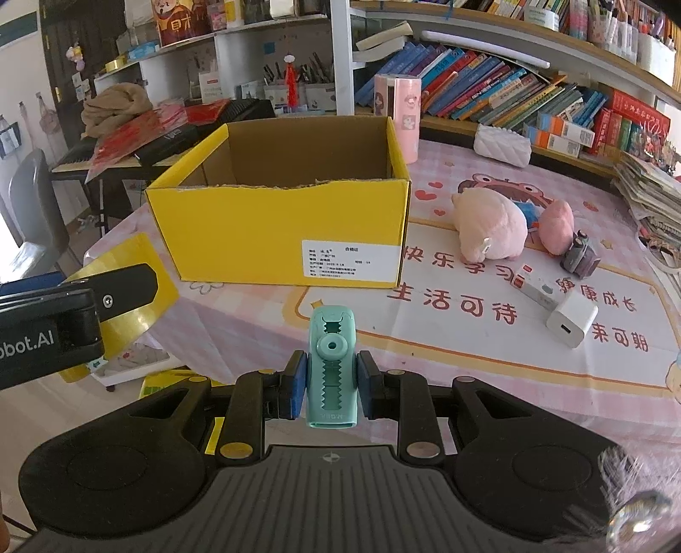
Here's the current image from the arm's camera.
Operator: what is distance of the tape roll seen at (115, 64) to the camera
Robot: around 0.830 meters
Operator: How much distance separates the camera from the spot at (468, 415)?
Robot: around 0.069 meters
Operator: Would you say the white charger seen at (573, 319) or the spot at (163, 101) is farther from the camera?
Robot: the spot at (163, 101)
